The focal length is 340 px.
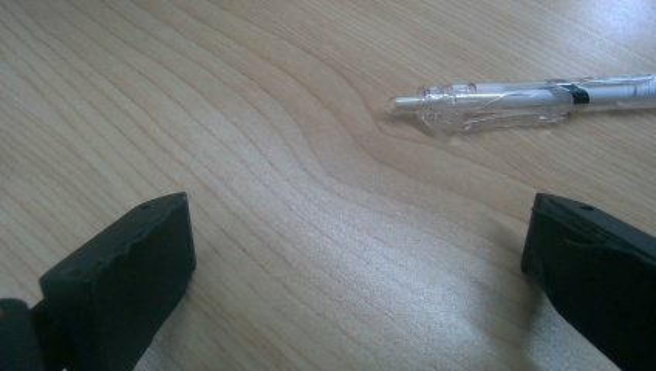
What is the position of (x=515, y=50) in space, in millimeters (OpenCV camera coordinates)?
(76, -55, 133)

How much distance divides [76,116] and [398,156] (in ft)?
0.375

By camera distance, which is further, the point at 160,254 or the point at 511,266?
the point at 511,266

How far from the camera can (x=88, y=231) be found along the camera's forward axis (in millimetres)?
100

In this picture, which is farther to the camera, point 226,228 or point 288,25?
point 288,25

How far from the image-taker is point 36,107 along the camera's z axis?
12.1 cm

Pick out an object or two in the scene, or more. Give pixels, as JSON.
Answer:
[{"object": "clear pen", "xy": [526, 99]}]

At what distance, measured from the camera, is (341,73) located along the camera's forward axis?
0.128 metres

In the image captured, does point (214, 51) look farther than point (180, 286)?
Yes

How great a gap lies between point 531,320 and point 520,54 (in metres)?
0.101

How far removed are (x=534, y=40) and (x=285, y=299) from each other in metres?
0.139

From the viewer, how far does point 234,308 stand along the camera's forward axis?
9.1 cm

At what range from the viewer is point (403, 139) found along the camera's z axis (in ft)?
0.375

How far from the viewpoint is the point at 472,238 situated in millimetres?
99

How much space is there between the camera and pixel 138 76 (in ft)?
0.417

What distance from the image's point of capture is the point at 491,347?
0.087 metres

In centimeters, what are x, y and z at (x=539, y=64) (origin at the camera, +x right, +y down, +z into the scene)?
(8.3, -4.8, 13.0)

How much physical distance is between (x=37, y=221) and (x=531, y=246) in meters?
0.139
